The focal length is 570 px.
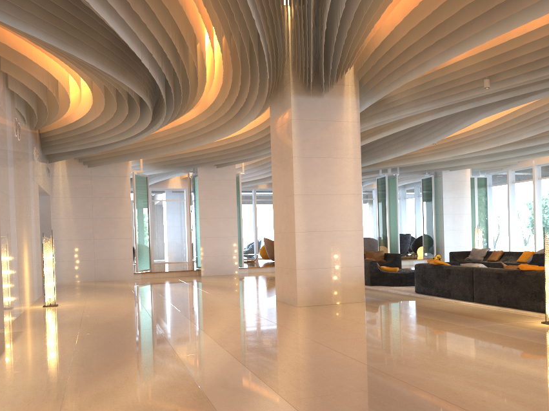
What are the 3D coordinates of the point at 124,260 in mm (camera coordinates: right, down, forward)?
(-4713, 1747, 18226)

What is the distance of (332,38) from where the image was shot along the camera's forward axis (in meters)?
7.70

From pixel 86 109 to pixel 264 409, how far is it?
10.1 metres

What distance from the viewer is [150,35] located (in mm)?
7627

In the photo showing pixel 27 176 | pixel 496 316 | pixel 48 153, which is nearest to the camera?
pixel 496 316

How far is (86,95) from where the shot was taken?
1249cm

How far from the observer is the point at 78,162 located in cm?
1805

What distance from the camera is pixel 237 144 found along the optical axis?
1613cm

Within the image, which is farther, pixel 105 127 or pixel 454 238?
pixel 454 238

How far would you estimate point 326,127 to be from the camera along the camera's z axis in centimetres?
978

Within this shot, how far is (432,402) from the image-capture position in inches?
149

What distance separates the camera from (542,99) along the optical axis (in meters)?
12.1

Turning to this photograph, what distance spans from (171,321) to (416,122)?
6.99 m

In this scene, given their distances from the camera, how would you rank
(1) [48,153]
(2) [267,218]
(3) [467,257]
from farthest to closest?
1. (2) [267,218]
2. (3) [467,257]
3. (1) [48,153]

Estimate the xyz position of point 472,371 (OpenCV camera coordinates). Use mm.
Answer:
(1644, 1377, 4578)

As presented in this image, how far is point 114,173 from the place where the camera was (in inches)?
722

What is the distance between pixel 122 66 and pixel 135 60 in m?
0.34

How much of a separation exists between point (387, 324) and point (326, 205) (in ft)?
9.70

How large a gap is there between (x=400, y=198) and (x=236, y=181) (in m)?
12.3

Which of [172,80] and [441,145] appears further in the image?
[441,145]

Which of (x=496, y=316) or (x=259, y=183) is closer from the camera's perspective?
(x=496, y=316)

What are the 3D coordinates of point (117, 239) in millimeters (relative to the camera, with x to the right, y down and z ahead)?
(-4894, 1076, 18214)

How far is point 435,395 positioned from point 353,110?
671 cm
